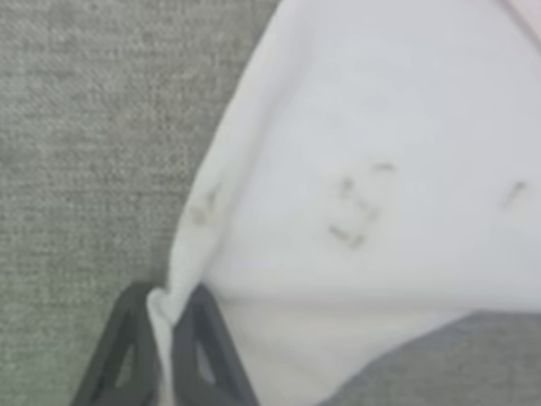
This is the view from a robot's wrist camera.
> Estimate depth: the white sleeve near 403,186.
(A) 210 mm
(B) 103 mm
(B) 103 mm
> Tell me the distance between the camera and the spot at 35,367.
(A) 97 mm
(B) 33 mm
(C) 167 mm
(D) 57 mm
(A) 97 mm
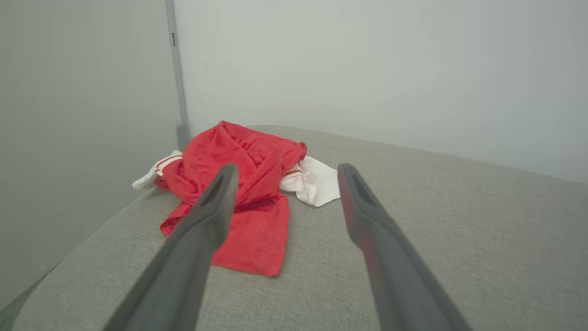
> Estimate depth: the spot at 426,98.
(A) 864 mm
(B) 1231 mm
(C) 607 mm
(C) 607 mm
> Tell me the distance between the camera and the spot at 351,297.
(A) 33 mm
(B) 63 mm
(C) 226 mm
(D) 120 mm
(C) 226 mm
